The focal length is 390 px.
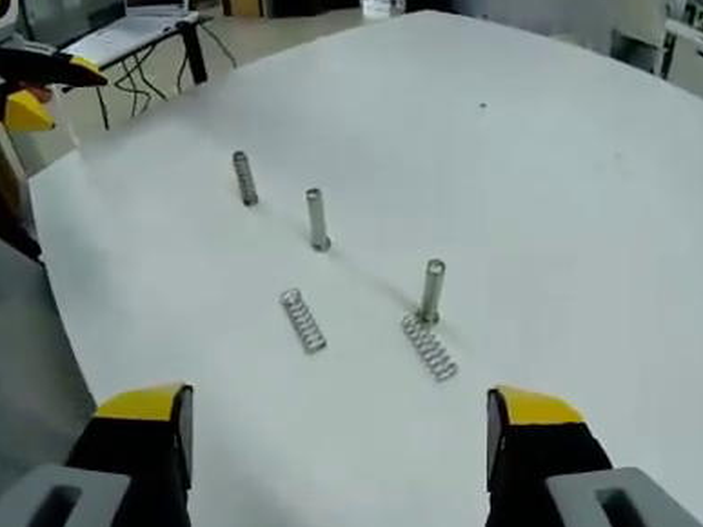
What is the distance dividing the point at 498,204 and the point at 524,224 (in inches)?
1.38

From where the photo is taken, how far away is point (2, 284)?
25.7cm

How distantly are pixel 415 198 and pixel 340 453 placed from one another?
246mm

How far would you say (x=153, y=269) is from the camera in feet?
1.055

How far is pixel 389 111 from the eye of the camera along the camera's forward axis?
50.4cm

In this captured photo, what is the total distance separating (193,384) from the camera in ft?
0.808

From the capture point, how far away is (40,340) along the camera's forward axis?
0.267 meters

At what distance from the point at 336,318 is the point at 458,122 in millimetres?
336

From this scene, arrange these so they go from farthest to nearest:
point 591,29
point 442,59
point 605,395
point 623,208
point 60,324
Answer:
1. point 591,29
2. point 442,59
3. point 623,208
4. point 60,324
5. point 605,395

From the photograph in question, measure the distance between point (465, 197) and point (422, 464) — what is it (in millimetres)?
256

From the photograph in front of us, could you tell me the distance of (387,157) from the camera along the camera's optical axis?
0.422 m

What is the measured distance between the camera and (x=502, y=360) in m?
0.248

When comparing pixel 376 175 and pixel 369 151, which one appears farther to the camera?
pixel 369 151

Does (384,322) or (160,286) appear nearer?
(384,322)

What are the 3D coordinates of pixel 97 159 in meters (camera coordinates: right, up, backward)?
(-0.391, 0.153, -0.483)

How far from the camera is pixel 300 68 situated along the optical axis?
0.659 m

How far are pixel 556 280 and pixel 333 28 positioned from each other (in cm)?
404.9

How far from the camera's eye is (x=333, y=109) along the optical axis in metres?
0.515

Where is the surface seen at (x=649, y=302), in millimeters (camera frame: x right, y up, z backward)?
(261, -41, -262)

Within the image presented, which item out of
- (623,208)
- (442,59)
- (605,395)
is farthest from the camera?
(442,59)

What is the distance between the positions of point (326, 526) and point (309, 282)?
0.185m

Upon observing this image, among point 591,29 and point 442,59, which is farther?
point 591,29

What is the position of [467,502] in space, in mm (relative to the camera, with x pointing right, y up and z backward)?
(68, -140, -186)
